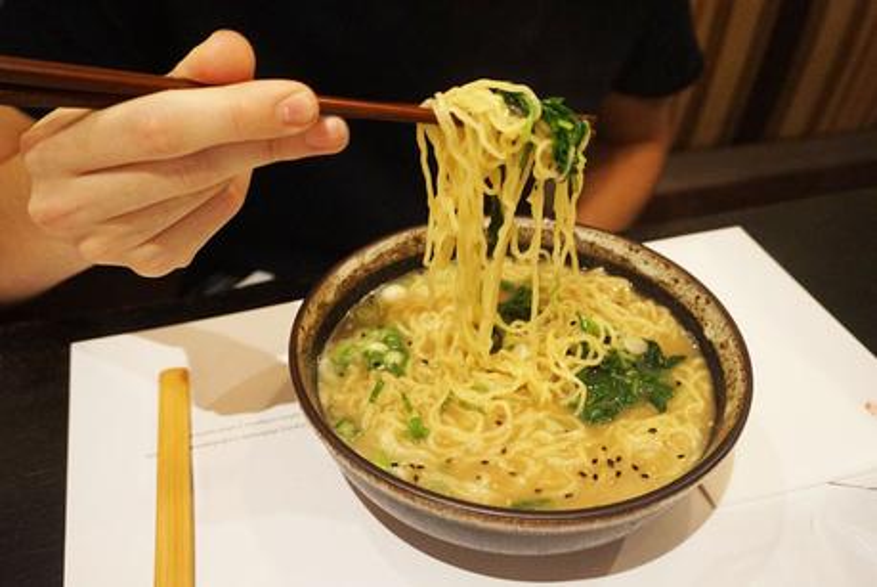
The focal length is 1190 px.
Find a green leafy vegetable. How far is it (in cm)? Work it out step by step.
Pixel: (627, 383)
Endpoints: (579, 413), (683, 358)
Apparent span = √((683 − 579)² + (413 − 358)²) = 118 px
Actual span ≈ 5.3 cm
Distance from the camera = focal length × actual span / apparent span = 1190 × 5.3 / 118 = 53.4 cm
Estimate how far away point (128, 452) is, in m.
0.520
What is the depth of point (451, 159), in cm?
51.8
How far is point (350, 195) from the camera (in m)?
0.711
